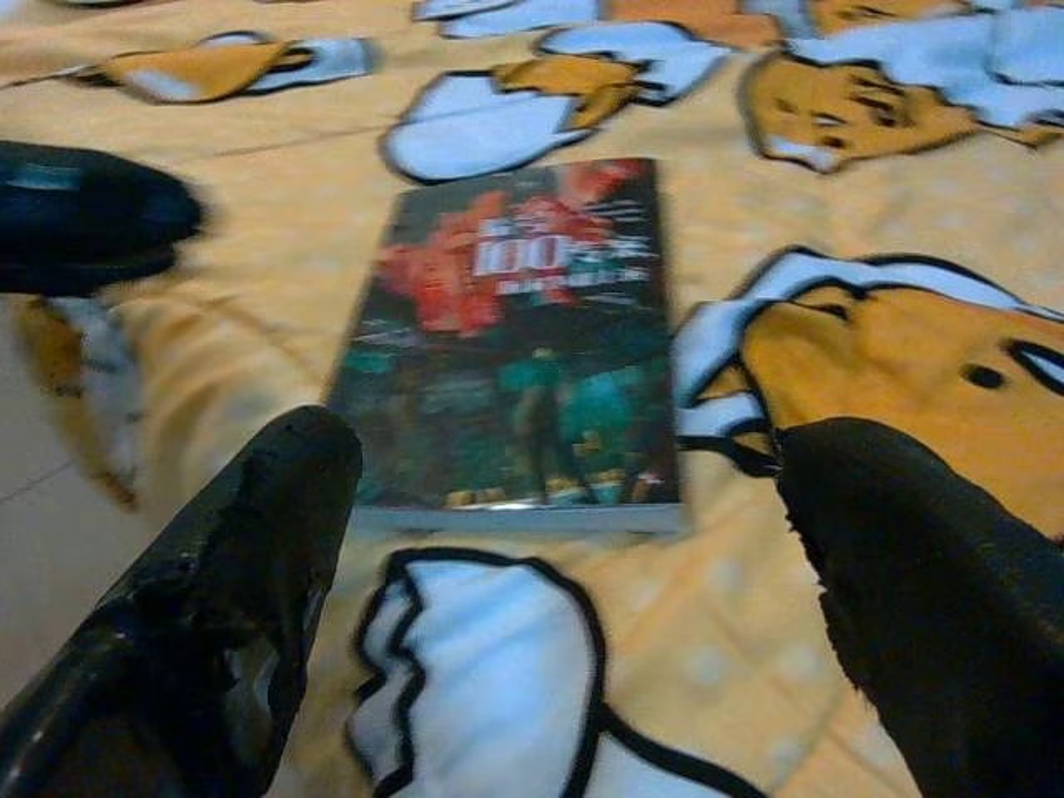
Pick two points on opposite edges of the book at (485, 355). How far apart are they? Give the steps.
True span ~ 13.8 cm
Edges: (339, 365), (669, 343)
Span in pixels = sqrt((669 - 339)**2 + (365 - 343)**2) = 331 px
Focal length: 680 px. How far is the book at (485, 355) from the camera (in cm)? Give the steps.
Distance from the camera = focal length * true span / span in pixels = 680 * 13.8 / 331 = 28.4 cm
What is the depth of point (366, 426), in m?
0.265
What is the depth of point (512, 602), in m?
0.215
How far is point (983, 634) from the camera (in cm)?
6.1
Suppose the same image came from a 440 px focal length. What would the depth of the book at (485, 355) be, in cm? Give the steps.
Distance from the camera = focal length * true span / span in pixels = 440 * 13.8 / 331 = 18.3 cm
